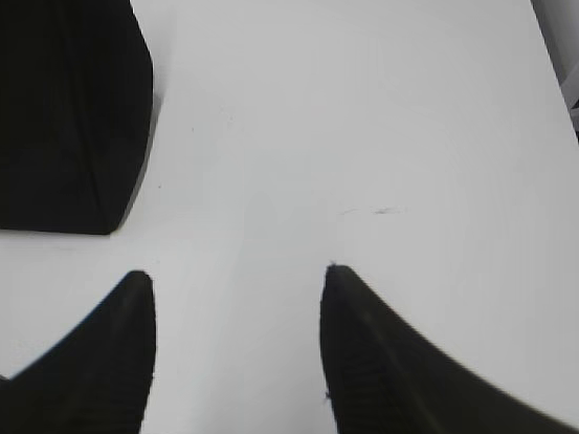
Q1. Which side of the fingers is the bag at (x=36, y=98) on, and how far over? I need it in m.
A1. 0.114 m to the left

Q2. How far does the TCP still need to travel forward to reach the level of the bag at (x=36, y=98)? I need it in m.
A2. Around 0.198 m

